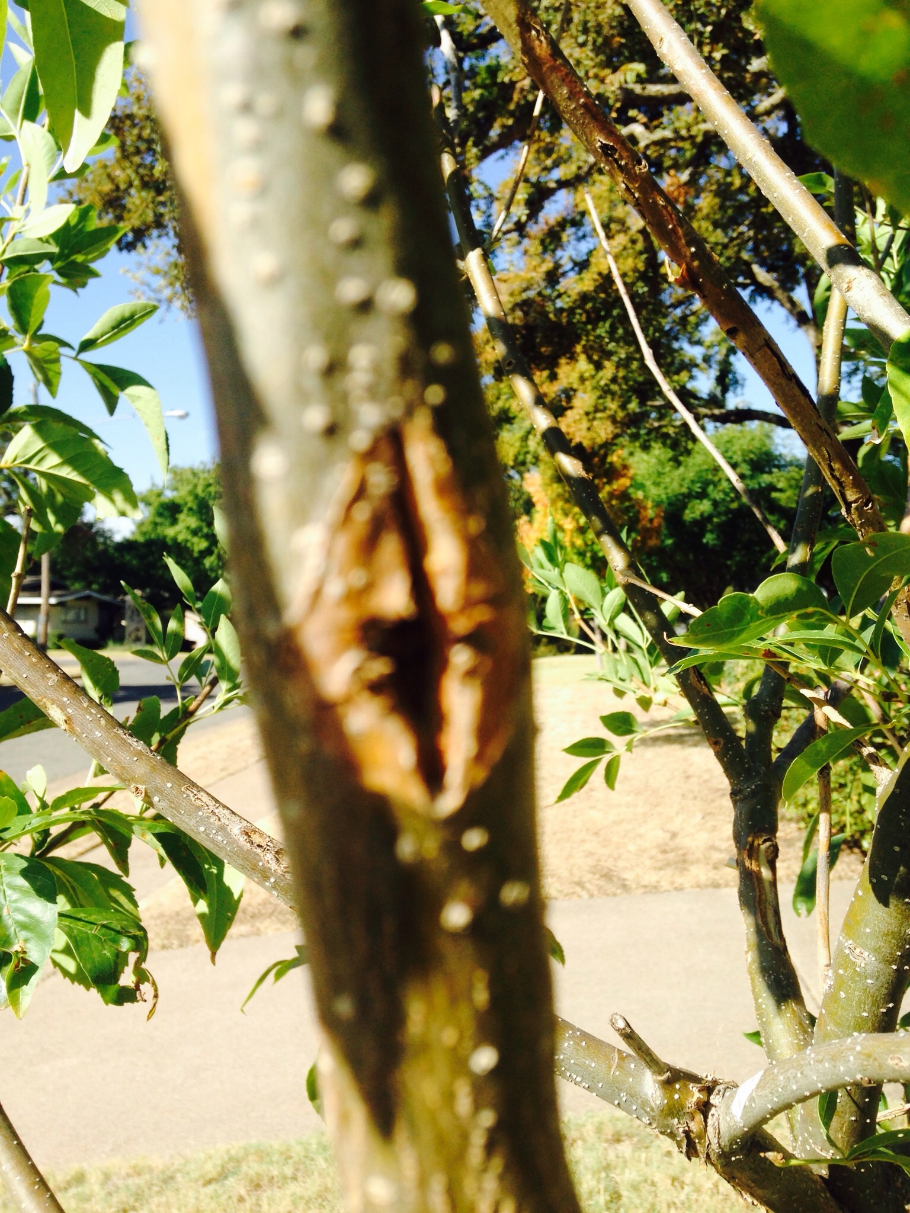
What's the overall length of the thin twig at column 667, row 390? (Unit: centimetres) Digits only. 31.4
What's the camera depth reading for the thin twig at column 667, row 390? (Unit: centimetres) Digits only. 92.6
